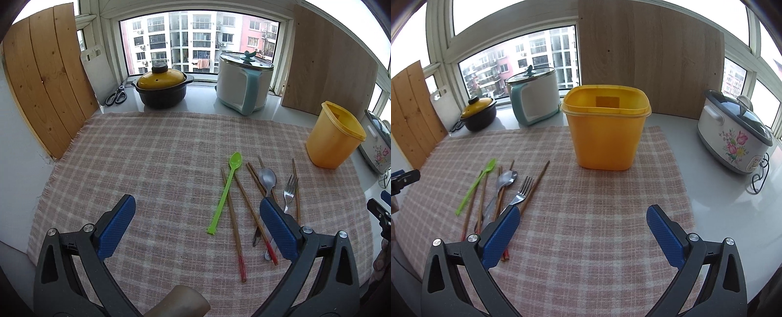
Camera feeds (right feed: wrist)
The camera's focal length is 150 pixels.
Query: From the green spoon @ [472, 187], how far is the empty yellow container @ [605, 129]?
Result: 31.7 cm
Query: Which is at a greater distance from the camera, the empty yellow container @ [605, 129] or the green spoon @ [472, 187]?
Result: the green spoon
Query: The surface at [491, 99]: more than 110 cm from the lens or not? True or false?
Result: false
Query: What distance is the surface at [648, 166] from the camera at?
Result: 30.2 cm
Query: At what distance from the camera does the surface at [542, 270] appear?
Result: 17.5 cm
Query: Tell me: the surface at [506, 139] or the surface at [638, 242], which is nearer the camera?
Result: the surface at [638, 242]
